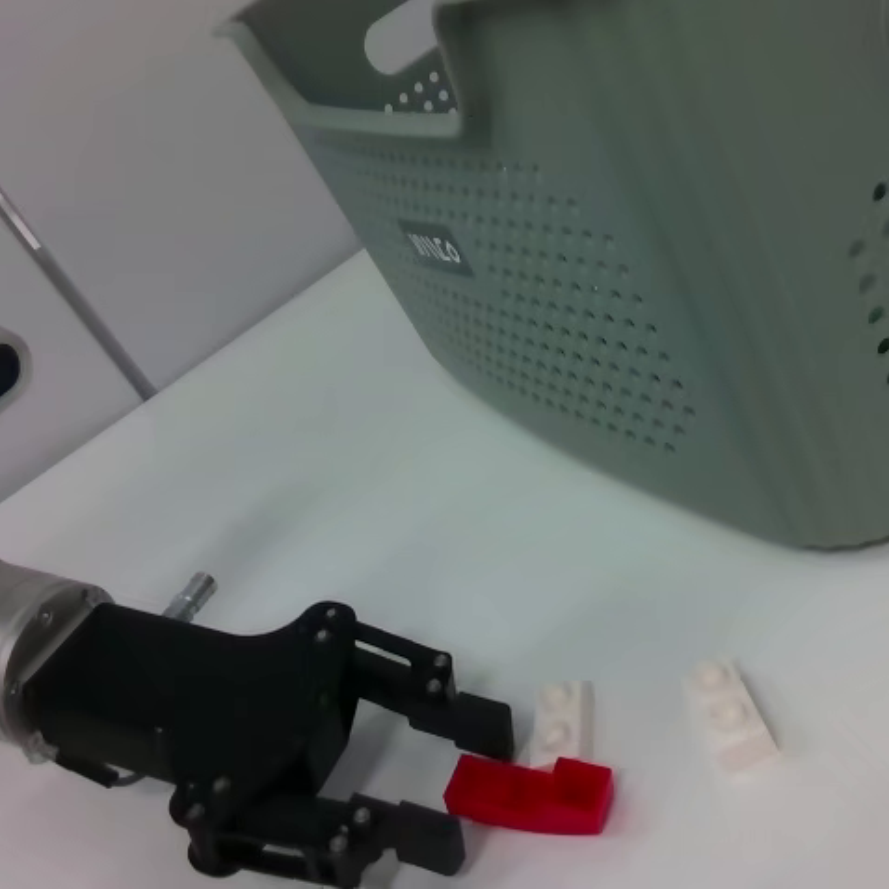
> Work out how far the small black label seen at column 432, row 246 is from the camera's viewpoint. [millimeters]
430 millimeters, roughly.
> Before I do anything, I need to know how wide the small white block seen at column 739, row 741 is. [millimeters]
Just about 16 millimeters.
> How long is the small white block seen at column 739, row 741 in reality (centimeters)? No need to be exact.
That's around 3 centimeters.
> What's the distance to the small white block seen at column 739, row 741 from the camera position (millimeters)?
300 millimeters from the camera.
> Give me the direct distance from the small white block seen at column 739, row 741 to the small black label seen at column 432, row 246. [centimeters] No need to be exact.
About 22 centimeters apart.
